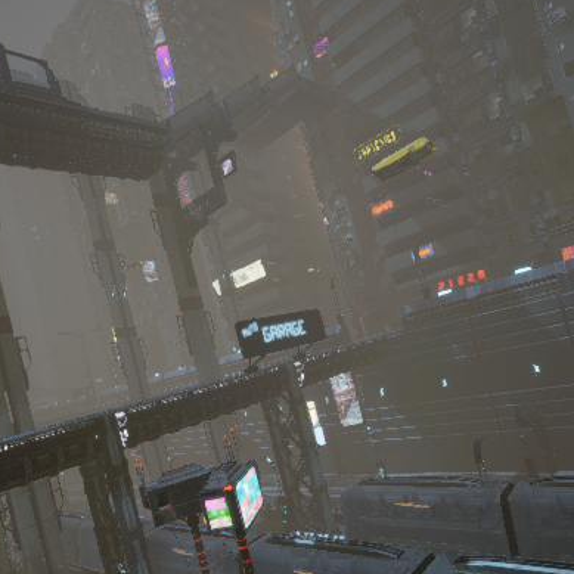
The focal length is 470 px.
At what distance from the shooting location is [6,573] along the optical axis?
3148 centimetres

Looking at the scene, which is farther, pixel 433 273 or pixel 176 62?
pixel 176 62

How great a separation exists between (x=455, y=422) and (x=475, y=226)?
2046 cm

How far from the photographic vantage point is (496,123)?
4759 centimetres

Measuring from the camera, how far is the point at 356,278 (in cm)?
5560

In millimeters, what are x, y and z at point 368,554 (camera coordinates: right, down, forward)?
(2896, 9694, 16355)

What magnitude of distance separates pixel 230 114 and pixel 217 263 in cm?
2211

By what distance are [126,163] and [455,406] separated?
30.7 m

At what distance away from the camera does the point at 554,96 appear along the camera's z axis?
147ft

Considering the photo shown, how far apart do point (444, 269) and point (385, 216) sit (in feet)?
27.8

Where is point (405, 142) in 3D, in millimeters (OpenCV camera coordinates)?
(11416, -13966, 50231)

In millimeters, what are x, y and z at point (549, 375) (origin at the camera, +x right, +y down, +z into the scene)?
(18013, 6372, 33951)

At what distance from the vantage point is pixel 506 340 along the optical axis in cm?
3537

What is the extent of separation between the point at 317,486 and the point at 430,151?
24185 millimetres

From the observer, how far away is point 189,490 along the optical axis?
15505 mm

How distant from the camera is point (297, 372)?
32.1 m

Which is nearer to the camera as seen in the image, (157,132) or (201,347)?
(157,132)

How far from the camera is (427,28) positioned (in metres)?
50.6

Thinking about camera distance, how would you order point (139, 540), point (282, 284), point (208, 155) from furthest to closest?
point (282, 284), point (208, 155), point (139, 540)

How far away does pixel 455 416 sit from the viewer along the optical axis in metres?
37.8

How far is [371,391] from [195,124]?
88.1 ft

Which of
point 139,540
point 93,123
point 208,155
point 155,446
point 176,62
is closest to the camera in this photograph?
point 139,540

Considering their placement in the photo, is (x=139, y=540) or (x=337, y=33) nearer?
(x=139, y=540)
